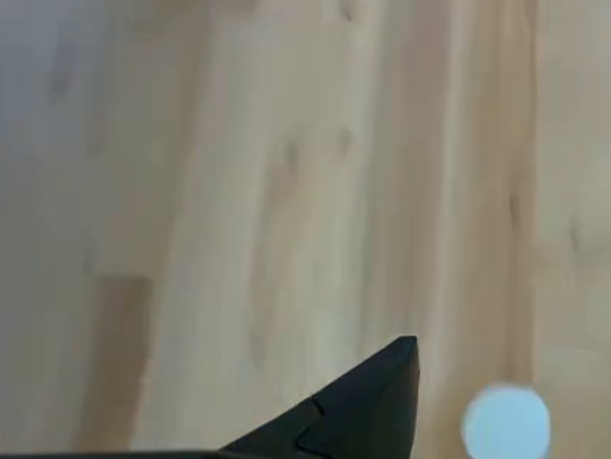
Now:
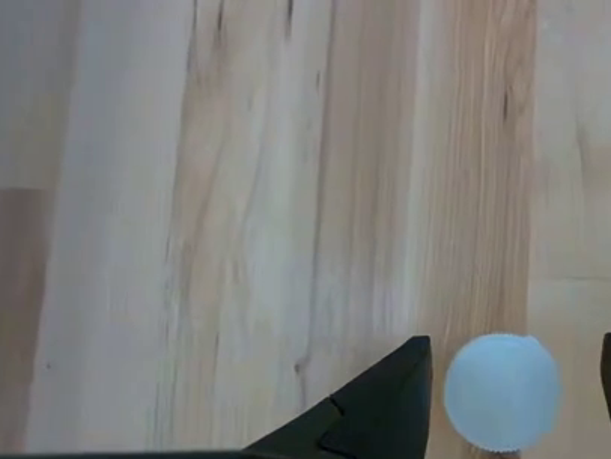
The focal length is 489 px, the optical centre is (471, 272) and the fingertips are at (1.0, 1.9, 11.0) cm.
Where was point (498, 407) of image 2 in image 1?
[506, 439]
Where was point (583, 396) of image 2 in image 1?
[582, 437]
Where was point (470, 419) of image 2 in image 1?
[485, 448]
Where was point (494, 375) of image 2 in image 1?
[503, 416]
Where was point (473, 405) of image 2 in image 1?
[487, 441]
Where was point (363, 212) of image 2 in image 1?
[400, 294]
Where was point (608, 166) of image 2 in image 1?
[597, 252]
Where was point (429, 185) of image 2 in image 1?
[453, 271]
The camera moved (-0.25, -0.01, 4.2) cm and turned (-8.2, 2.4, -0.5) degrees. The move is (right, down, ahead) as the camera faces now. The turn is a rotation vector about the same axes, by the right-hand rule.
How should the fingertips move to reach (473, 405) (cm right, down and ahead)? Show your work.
In image 1: (487, 441)
Lens distortion: small
Without the rotation = (487, 441) rotated by (8.2, -2.4, 0.5) degrees = (465, 366)
Parallax in y = 366 - 405 = -39 px
Pixels from centre = 366 - 272 = 94 px
Depth = (focal length * move down - pixels from centre * move ahead) / parallax = (489 * (-0.01) - 94 * 4.2) / (-39) = (-4.89 - 394.8) / (-39) = -399.69 / (-39) = 10.2 cm
Right of the camera = (x - centre x) * depth / focal length = (473 - 471) * 10.2 / 489 = 0.0 cm
Down from the camera = (y - centre y) * depth / focal length = (405 - 272) * 10.2 / 489 = 2.8 cm
From the fingertips = (right, down, depth) - fingertips = (0.0, 2.8, 10.2) - (1.0, 1.9, 11.0) = (-1.0, 0.9, -0.8) cm
Between the fingers? yes
